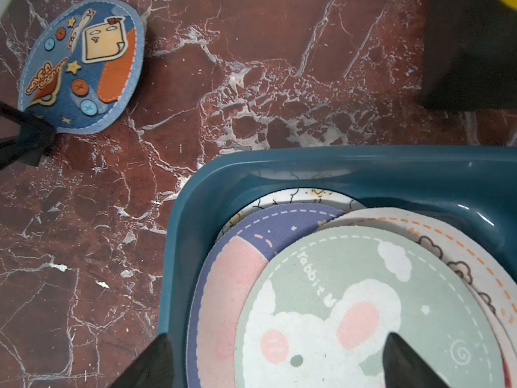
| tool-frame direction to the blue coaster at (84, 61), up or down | up |
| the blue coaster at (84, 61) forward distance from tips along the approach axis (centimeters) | 22 |
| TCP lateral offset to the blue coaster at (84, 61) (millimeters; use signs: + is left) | 186 |
